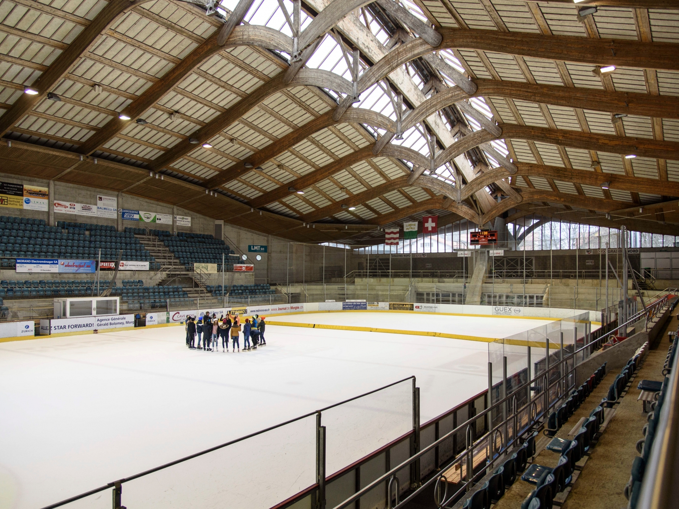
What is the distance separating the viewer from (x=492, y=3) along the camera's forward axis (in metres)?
13.1

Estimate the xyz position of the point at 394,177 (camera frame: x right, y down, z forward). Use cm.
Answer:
(427, -596, 3435)

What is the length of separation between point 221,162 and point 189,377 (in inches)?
796

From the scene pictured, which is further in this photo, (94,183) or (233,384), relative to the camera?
(94,183)

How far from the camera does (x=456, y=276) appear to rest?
43778 millimetres

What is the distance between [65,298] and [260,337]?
10.8 m

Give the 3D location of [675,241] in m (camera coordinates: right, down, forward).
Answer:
(28.43, -1.13, 36.80)

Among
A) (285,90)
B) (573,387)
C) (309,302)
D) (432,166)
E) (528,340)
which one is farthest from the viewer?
(309,302)

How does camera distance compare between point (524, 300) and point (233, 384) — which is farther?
point (524, 300)

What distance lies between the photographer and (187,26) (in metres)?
17.3

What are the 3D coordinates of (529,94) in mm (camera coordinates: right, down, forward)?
(7451, -6258, 17178)

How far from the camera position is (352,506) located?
5.85 metres

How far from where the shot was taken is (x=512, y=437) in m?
7.98

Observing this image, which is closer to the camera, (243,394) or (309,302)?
(243,394)

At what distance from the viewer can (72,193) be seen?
29.1 m

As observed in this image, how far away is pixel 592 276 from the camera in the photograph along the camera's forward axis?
3992cm

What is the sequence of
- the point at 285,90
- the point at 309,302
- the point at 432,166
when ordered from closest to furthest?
the point at 285,90
the point at 432,166
the point at 309,302

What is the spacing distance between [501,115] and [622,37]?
9483mm

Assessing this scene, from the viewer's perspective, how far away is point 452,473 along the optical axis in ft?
26.5

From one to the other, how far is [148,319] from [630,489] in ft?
82.2

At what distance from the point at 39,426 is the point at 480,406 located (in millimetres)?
8995

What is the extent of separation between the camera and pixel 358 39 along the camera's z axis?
61.0 ft

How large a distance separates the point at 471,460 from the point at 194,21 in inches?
694
